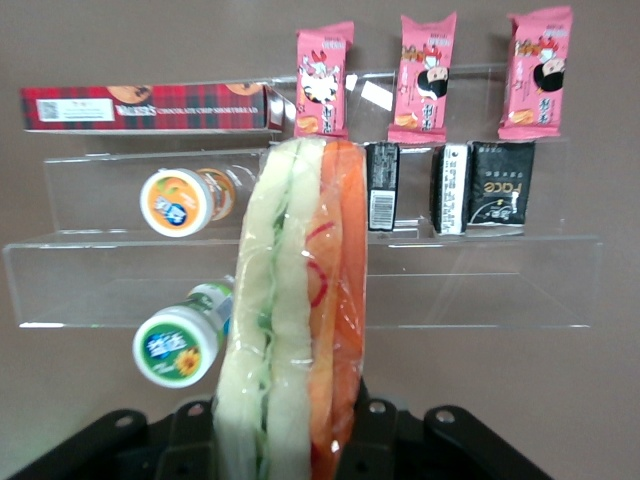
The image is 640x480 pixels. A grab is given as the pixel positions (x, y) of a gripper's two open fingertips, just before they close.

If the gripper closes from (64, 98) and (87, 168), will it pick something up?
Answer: No

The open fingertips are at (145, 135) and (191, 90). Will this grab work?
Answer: No

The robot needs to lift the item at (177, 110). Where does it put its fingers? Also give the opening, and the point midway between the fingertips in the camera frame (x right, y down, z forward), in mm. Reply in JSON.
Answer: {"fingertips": [[154, 80], [159, 145]], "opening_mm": 63, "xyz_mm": [-167, -127, 383]}

